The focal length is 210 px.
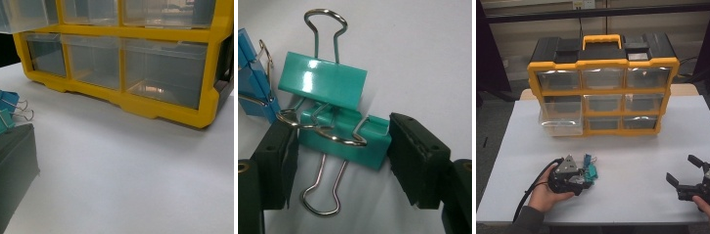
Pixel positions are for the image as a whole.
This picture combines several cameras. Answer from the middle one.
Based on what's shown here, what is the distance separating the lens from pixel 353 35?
0.535 feet

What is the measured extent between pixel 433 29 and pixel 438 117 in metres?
0.085

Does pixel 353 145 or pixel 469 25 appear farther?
pixel 469 25

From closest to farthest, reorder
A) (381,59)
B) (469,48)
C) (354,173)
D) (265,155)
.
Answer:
(265,155) → (354,173) → (381,59) → (469,48)

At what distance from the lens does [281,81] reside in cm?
10.3

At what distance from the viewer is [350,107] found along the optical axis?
0.091 metres

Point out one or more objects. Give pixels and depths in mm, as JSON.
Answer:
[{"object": "blue binder clip", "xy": [243, 71], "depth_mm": 88}]

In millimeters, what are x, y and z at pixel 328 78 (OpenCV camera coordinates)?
(-14, -19, 105)

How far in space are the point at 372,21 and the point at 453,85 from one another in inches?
3.17

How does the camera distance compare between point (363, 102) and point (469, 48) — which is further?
point (469, 48)

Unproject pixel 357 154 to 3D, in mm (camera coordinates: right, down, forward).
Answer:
(1, 17, 98)

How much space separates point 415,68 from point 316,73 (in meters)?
0.079

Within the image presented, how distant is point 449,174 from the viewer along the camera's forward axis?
7.2 centimetres

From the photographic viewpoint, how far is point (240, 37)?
8.0cm

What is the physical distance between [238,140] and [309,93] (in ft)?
0.157

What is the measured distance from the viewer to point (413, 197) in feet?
0.256

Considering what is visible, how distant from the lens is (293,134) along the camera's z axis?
8.1 centimetres

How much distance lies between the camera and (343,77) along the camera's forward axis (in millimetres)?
106
